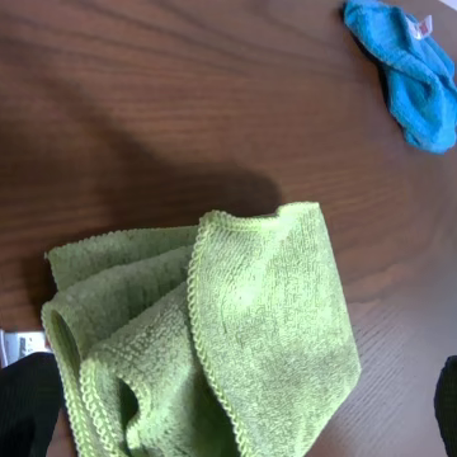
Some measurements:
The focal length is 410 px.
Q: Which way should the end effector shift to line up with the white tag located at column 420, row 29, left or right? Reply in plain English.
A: For alignment with the white tag located at column 420, row 29, the direction of travel is right.
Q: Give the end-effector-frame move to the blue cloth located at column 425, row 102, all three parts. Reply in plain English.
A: In the tool frame, the blue cloth located at column 425, row 102 is offset from the fingertips by 7.3 inches right, 0.2 inches up and 14.3 inches forward.
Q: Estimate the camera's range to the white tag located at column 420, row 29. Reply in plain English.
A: The white tag located at column 420, row 29 has a depth from the camera of 16.7 inches.
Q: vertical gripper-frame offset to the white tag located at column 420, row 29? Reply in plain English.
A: In the wrist camera image, the vertical offset of the white tag located at column 420, row 29 from the gripper's pointing line is 2.8 inches up.
